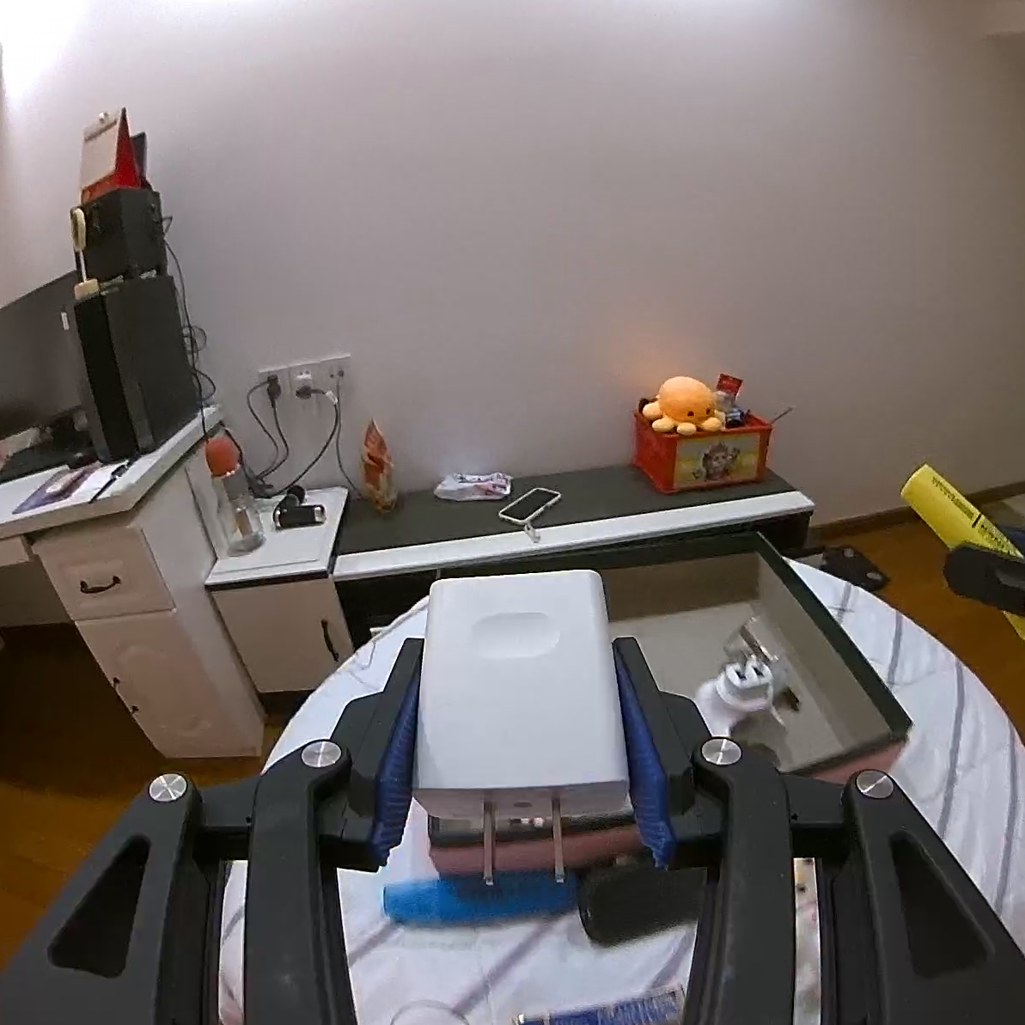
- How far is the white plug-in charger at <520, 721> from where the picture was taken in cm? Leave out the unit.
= 8.9
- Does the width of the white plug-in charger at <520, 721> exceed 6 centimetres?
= no
